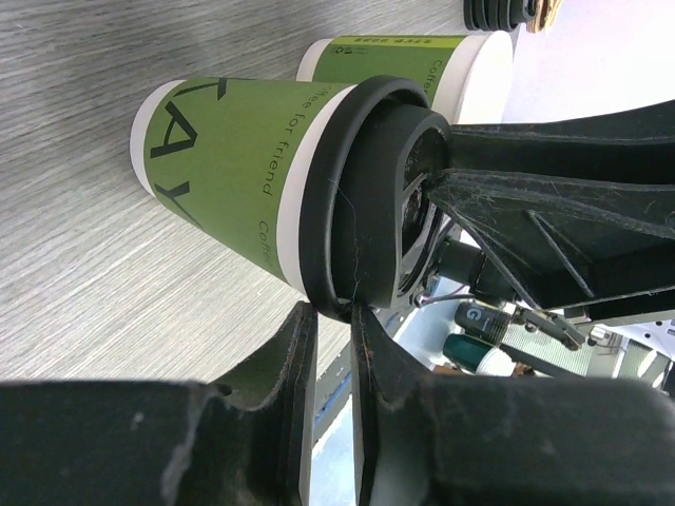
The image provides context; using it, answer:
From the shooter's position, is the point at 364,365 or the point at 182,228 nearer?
the point at 364,365

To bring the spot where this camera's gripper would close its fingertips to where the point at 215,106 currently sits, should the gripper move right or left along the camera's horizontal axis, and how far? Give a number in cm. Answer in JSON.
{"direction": "left", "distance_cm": 4.1}

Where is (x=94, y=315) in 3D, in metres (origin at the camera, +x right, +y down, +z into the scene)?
(-0.114, 0.028, 0.192)

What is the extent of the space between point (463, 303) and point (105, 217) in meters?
0.946

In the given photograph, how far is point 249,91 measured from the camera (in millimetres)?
149

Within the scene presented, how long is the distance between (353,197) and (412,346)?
678mm

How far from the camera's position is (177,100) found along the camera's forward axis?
6.44 inches

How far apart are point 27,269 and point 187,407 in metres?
0.168

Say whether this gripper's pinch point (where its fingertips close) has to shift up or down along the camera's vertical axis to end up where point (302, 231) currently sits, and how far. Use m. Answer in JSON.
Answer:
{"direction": "up", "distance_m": 0.025}

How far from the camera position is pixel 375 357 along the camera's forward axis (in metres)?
0.090

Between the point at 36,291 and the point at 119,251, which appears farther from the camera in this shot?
the point at 119,251

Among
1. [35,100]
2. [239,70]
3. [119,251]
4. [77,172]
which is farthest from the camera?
[239,70]

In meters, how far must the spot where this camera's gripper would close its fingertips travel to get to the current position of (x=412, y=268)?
0.037

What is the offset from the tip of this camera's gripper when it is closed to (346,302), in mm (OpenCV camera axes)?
(6, -3, -13)

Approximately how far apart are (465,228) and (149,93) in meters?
0.145

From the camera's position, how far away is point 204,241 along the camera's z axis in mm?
235

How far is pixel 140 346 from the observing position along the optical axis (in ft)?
0.729

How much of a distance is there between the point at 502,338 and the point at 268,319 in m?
0.782

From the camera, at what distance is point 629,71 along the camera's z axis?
2.106 ft

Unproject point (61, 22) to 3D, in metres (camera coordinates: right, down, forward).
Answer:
(-0.096, -0.081, 0.142)

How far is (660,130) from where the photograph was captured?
0.480ft

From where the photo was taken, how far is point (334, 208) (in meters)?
0.125

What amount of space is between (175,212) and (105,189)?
0.103ft

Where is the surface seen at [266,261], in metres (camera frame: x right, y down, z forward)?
(-0.024, 0.002, 0.141)

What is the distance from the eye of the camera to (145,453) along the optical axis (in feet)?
0.099

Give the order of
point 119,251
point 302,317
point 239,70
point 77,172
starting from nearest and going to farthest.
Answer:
point 302,317
point 77,172
point 119,251
point 239,70

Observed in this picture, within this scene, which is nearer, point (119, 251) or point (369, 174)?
point (369, 174)
